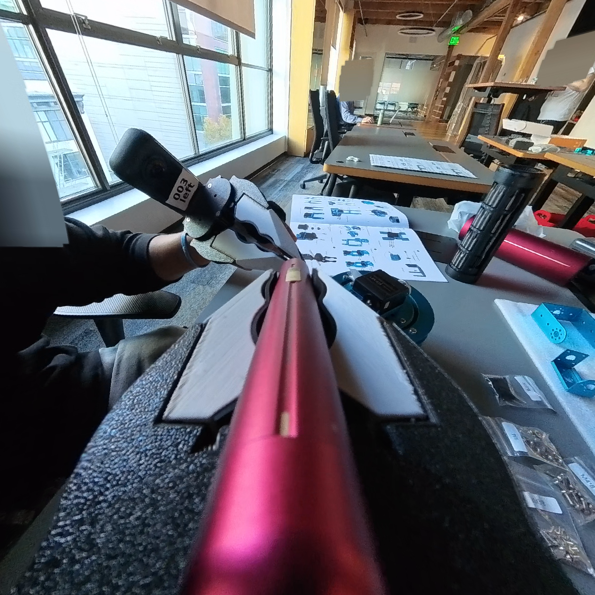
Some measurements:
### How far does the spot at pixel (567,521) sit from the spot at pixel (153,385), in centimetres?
31.7

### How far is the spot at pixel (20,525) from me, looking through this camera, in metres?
0.281

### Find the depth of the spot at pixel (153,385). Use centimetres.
7.1

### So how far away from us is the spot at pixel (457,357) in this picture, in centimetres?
31.3

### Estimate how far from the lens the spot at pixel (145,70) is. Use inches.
74.4

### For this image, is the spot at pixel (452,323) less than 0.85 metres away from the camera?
Yes

